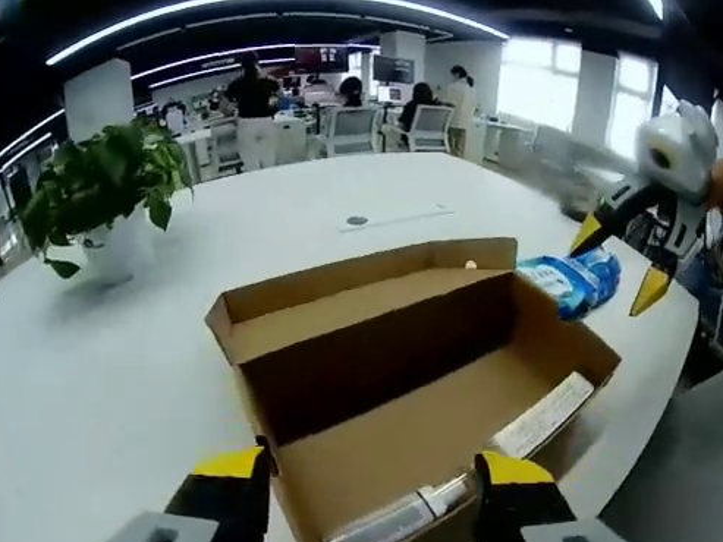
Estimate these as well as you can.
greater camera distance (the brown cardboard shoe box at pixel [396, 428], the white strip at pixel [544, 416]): brown cardboard shoe box
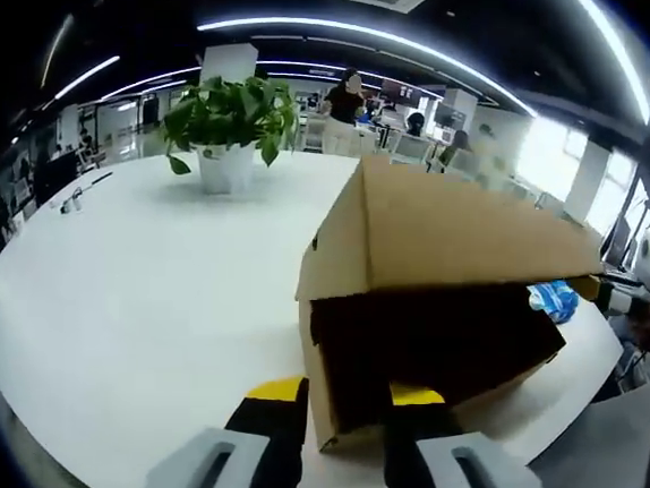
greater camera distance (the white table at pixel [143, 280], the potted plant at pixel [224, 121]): potted plant
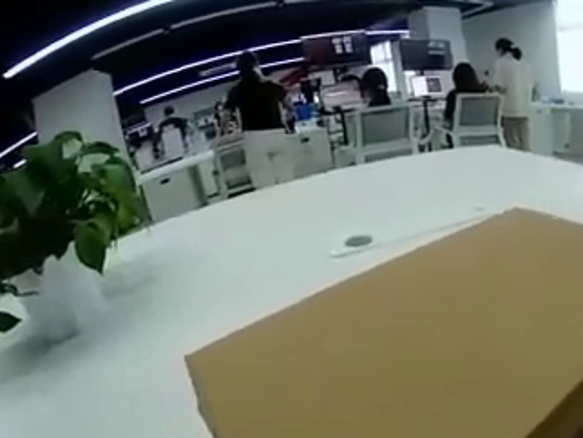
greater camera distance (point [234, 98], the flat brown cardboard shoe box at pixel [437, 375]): point [234, 98]
